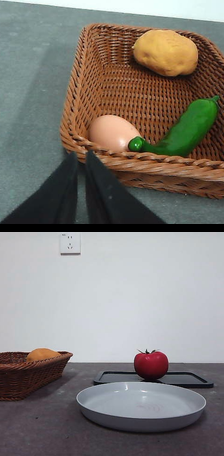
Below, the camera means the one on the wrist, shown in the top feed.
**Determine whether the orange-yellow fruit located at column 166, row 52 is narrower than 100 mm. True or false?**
True.

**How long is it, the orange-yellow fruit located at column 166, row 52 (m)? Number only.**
0.091

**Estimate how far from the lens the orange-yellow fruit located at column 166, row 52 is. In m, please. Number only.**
0.370

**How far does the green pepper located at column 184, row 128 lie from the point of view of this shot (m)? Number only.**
0.272

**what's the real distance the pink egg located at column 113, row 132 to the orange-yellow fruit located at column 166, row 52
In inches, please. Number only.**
6.9

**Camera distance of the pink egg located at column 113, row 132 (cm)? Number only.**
24.8

